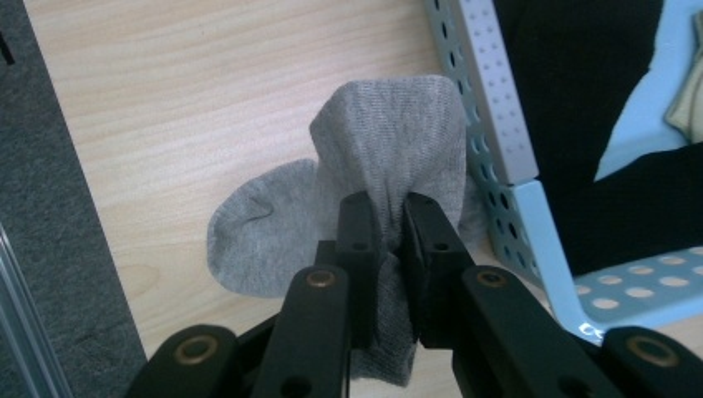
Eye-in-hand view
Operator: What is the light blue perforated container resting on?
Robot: A light wooden surface
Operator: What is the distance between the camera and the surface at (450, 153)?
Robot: 12.0 cm from the camera.
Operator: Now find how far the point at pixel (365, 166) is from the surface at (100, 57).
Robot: I get 18.1 cm.
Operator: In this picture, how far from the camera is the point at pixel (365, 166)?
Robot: Roughly 10.7 cm.
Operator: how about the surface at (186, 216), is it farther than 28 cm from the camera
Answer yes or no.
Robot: No.
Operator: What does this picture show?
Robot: A black two-fingered gripper is pinching a piece of grey knitted fabric that looks like a sock on a light wooden surface, beside a light blue perforated basket with dark fabric inside.
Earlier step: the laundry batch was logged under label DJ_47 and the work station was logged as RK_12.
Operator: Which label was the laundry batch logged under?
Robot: The laundry batch was logged under label DJ_47.
